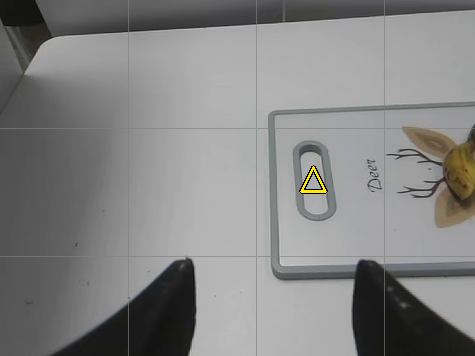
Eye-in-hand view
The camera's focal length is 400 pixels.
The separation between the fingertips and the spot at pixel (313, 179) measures 32.9cm.
